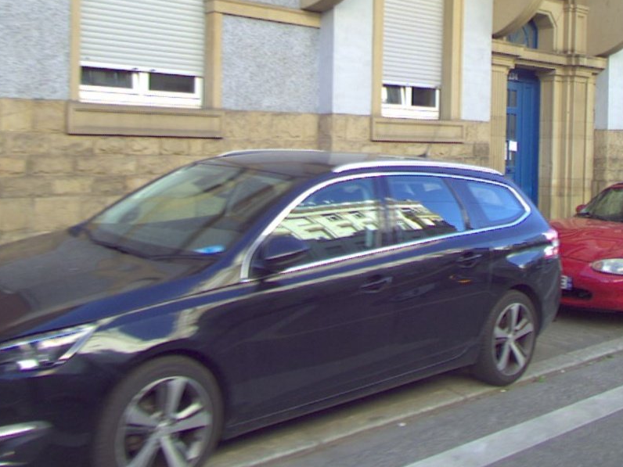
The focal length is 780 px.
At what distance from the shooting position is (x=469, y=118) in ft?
34.7

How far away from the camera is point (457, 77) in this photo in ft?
34.1

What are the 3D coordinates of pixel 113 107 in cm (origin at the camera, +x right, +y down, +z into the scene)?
(-191, -117, 735)

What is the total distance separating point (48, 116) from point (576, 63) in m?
9.00

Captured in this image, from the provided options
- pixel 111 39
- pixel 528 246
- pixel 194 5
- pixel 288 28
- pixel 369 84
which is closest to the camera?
pixel 528 246

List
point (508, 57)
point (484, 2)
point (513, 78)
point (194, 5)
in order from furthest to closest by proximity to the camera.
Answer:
point (513, 78), point (508, 57), point (484, 2), point (194, 5)

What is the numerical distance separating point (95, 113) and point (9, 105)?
81 centimetres

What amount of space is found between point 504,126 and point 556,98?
3.51ft

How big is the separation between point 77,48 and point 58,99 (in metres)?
0.50

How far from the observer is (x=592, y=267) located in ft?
22.7

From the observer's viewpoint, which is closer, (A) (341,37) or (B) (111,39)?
(B) (111,39)

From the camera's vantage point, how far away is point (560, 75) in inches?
504

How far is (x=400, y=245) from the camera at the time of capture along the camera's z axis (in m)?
4.51

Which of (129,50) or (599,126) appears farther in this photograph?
(599,126)

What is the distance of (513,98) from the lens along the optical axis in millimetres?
12600

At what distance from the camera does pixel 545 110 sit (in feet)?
42.4

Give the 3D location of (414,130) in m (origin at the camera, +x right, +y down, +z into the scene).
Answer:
(1.31, -1.27, 9.87)

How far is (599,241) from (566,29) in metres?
6.73

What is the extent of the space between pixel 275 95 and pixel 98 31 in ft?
7.13

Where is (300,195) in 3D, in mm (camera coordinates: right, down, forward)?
(-59, -199, 4162)

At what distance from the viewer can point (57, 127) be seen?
7.02 metres

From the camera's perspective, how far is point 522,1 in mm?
10437

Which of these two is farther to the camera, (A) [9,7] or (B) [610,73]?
(B) [610,73]
